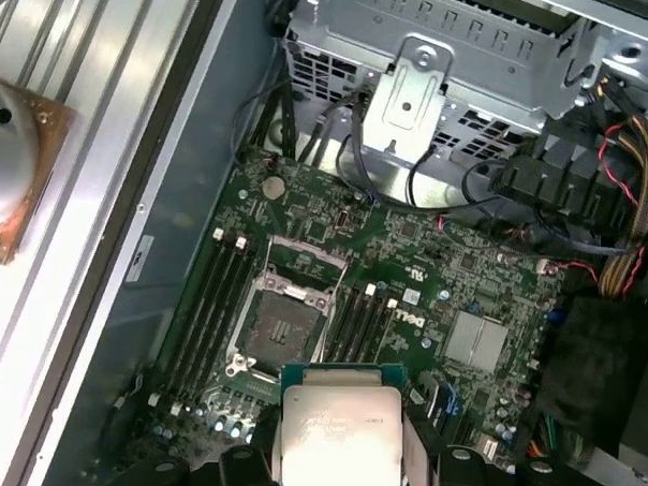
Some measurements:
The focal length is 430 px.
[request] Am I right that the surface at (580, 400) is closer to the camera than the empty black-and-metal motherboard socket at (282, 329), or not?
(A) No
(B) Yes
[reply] B
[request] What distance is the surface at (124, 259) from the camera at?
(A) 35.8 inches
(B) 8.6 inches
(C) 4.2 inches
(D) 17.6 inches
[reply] B
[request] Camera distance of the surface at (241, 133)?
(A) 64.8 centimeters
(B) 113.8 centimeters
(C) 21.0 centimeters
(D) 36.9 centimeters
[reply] D
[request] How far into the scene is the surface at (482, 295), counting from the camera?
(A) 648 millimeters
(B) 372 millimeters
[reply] B
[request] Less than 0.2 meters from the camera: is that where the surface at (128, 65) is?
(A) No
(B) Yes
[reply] A
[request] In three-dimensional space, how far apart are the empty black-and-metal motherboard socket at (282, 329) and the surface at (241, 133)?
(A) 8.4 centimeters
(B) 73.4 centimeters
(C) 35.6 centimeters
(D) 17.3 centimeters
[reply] D
